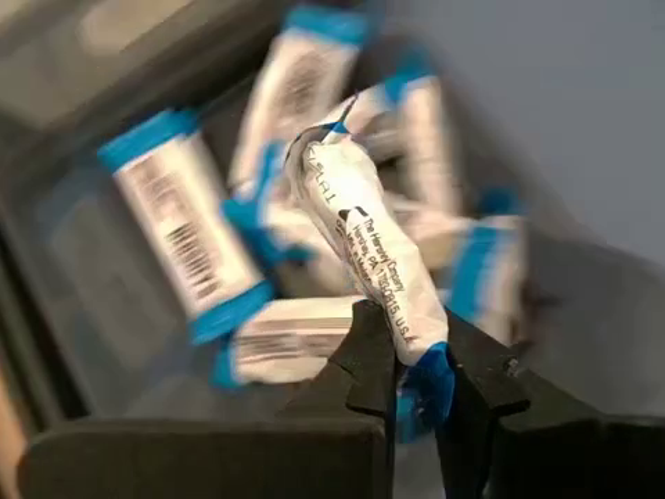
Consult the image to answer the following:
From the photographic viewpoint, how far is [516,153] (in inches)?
7.43

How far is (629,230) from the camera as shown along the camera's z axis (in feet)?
0.571

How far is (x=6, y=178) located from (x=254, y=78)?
12.4 cm

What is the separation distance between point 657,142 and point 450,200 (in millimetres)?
108

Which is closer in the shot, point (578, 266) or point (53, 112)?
point (578, 266)

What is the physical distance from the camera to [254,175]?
0.561ft

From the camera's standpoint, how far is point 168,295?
191 millimetres

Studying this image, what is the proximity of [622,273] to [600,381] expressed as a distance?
44 mm

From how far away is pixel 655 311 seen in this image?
0.547ft

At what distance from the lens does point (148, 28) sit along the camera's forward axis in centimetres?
22.5

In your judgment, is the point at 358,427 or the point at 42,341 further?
the point at 42,341

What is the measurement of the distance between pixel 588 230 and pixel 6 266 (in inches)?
9.93

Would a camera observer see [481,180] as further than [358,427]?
Yes

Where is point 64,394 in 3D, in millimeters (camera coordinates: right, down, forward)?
(-110, 60, 192)

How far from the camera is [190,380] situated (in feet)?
0.598

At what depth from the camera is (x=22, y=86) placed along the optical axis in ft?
0.761

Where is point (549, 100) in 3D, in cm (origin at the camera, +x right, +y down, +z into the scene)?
(9.5, -6.6, 19.0)
